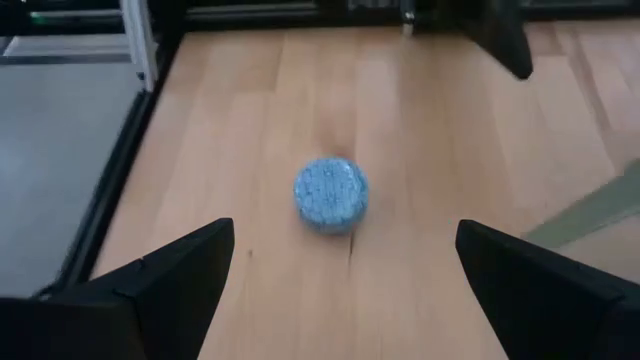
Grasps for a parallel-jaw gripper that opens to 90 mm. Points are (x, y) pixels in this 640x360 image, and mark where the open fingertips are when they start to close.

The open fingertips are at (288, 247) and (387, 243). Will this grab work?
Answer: No

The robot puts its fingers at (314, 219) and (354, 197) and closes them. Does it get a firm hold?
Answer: No

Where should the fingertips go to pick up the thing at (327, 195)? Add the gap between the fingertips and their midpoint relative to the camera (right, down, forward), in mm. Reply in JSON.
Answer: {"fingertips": [[286, 210], [379, 199]], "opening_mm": 82, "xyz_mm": [12, 22, 286]}

